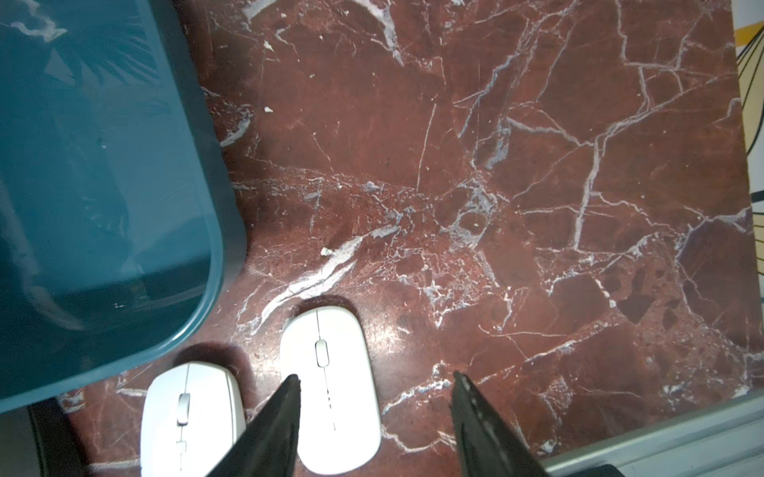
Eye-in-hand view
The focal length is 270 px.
If a marble started at the slim white mouse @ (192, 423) and rolled straight toward the right edge of the photo, would it cross the photo's centre line?
Answer: yes
If a curtain were drawn across the photo starting from the left edge, would the slim white mouse be hidden before the centre is?
Answer: yes
